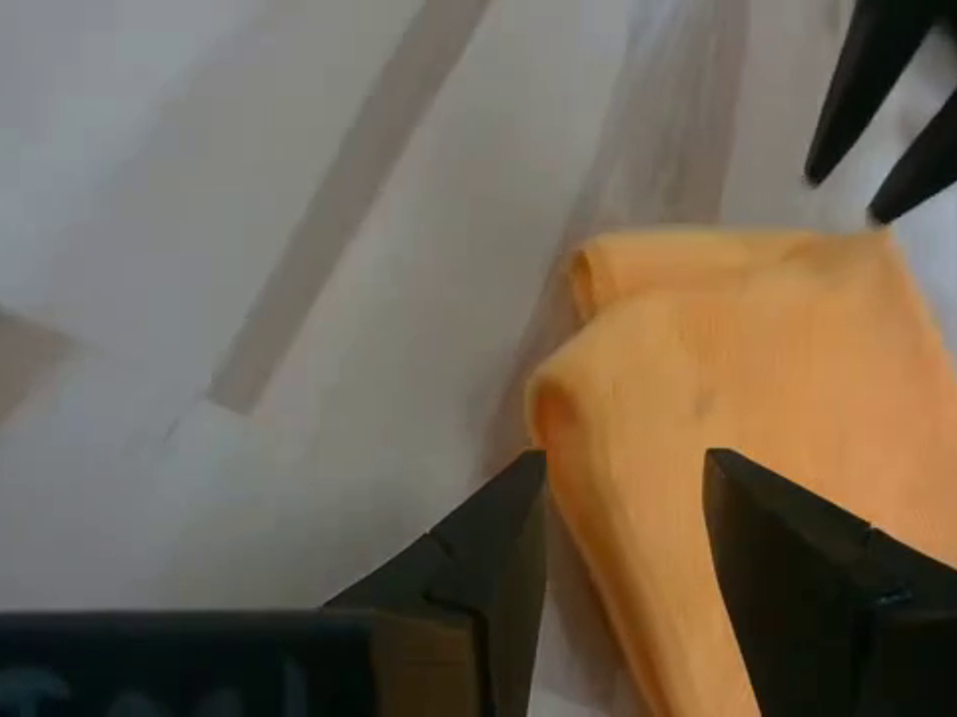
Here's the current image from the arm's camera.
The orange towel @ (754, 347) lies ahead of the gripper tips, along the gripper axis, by 7 cm.
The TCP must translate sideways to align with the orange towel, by 4 cm right.
